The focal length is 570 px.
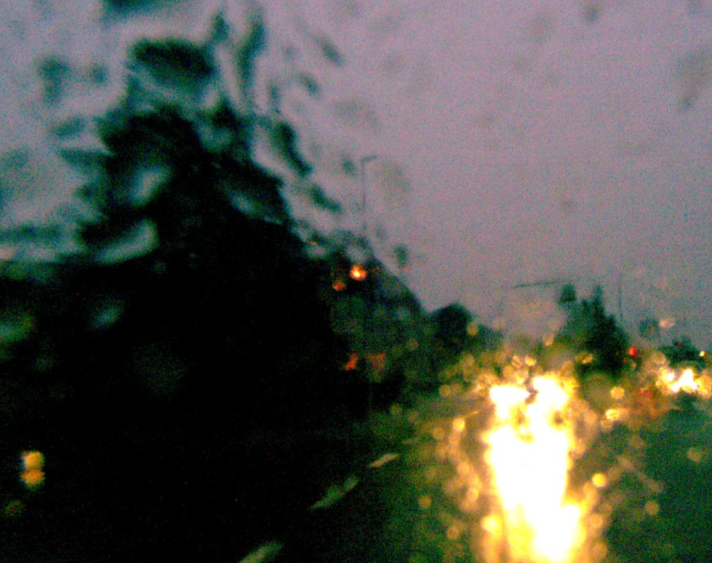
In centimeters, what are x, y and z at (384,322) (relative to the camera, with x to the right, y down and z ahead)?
(281, 321, 4498)

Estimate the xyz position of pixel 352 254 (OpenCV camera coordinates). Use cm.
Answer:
(37, -190, 4376)

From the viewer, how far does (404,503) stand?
715cm

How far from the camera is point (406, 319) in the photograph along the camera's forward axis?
42.5 meters

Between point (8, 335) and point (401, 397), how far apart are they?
1513 cm

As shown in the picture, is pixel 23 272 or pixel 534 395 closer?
pixel 534 395

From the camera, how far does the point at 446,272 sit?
27.6 meters

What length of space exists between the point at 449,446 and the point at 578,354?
29.5m

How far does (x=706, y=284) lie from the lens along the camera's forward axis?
69.3 ft

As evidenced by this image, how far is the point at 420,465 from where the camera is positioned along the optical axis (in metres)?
9.93

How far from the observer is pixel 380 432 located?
49.7ft

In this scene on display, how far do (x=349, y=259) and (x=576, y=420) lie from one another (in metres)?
27.5

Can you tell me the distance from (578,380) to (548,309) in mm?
14941

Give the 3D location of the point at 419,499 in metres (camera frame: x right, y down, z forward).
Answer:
(0.90, 2.85, 7.21)

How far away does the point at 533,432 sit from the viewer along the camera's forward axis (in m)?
16.5

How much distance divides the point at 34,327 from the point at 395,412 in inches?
538

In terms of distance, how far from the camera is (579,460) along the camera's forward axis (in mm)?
9554

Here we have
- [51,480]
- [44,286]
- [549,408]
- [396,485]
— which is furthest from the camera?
[44,286]

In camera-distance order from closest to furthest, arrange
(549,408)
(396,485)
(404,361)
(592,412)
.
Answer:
1. (396,485)
2. (549,408)
3. (592,412)
4. (404,361)

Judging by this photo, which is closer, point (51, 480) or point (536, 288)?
point (51, 480)

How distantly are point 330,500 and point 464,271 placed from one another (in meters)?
20.9

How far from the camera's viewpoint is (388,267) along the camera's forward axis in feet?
160

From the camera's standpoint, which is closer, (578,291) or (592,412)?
(592,412)
